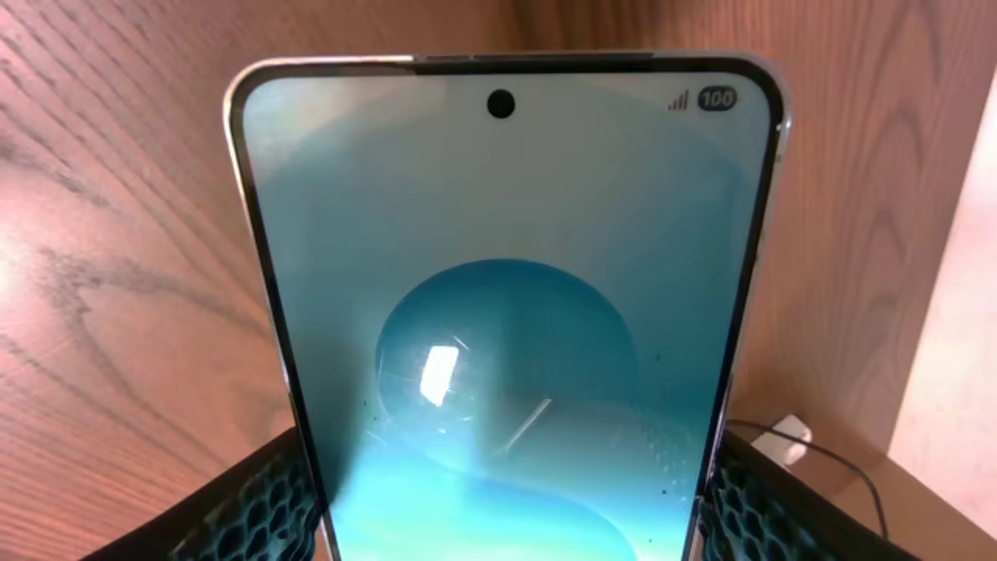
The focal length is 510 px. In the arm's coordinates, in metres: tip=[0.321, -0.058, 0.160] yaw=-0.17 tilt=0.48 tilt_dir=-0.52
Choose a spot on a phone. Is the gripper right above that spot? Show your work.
Phone: pixel (503, 200)
Where the gripper would land: (497, 460)
Offset right in the image ≈ 0.003 m
Offset up in the image ≈ 0.051 m
Image right, in the arm's axes = (cos(yaw), sin(yaw)) = (cos(-0.17), sin(-0.17)) = (0.986, -0.169)
Image up, in the arm's axes = (-sin(yaw), cos(yaw)) = (0.169, 0.986)
Move = offset right × image right + offset up × image up = 0.003 × (0.986, -0.169) + 0.051 × (0.169, 0.986) = (0.012, 0.050) m
New position = tip + move = (0.321, -0.058) + (0.012, 0.050) = (0.333, -0.008) m
Length of the move = √(0.012² + 0.050²) = 0.051 m
Lined up (within 0.02 m)? 0.051 ≥ 0.02, so no
